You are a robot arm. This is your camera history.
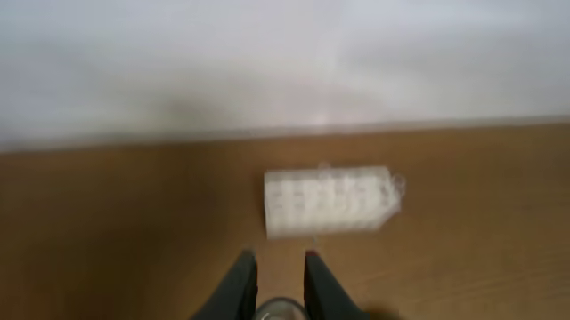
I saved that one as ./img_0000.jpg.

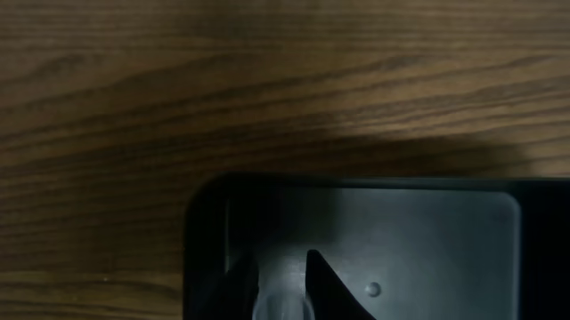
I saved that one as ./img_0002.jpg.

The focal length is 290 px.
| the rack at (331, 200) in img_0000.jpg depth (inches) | 15.8 |
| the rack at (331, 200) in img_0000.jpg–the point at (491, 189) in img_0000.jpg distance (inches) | 12.0 |
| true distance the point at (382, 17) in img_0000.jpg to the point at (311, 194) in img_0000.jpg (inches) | 9.8 |
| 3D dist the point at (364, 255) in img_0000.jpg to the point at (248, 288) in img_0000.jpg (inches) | 15.1 |
